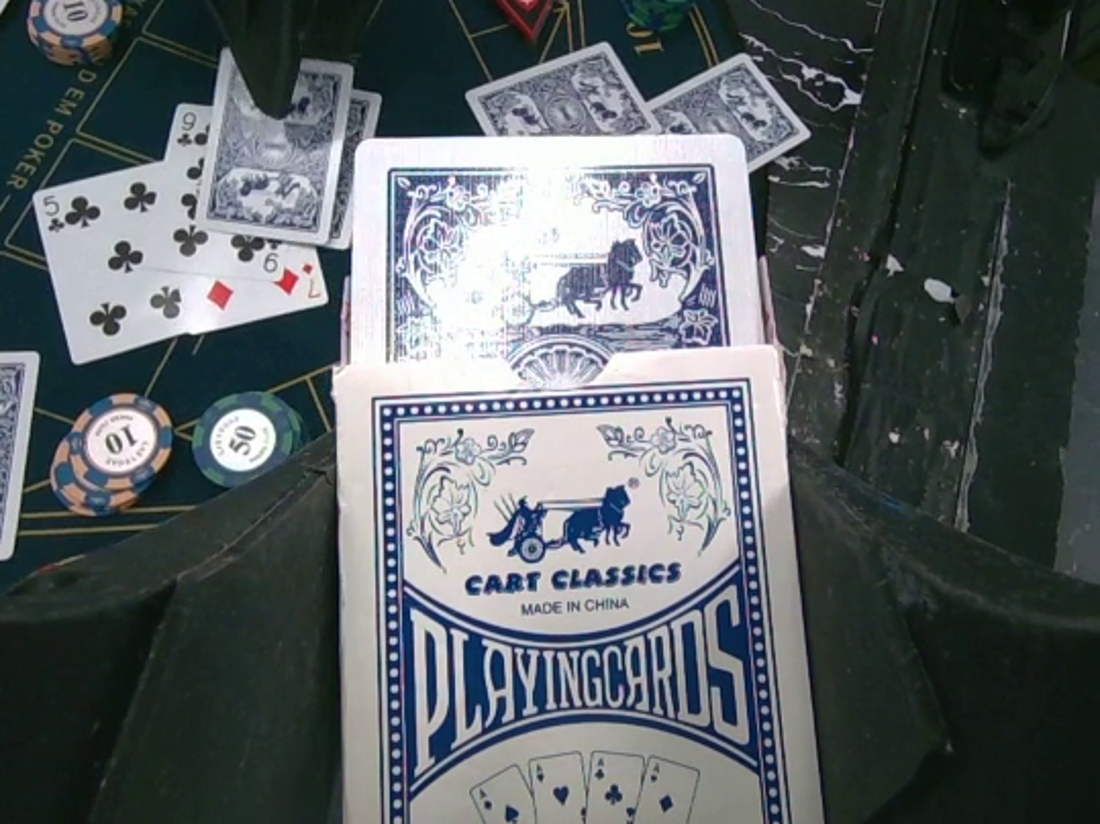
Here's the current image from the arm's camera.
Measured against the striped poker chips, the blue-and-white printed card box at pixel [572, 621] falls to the right in the image.
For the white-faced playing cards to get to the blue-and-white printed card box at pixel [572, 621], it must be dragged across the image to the right.
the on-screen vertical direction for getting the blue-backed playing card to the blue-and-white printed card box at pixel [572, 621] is down
